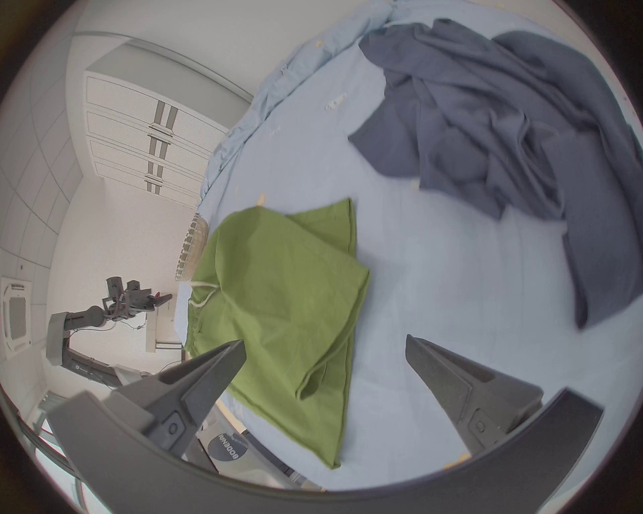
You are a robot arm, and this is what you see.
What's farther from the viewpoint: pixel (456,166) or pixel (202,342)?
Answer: Pixel (202,342) is further away.
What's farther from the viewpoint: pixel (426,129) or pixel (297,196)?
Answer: Pixel (297,196) is further away.
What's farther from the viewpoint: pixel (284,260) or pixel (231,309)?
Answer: Pixel (231,309) is further away.
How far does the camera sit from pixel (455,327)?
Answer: Depth: 9.2 cm.
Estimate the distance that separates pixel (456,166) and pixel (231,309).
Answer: Looks like 34.5 cm.
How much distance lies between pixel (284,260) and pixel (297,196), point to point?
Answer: Approximately 9.7 cm.
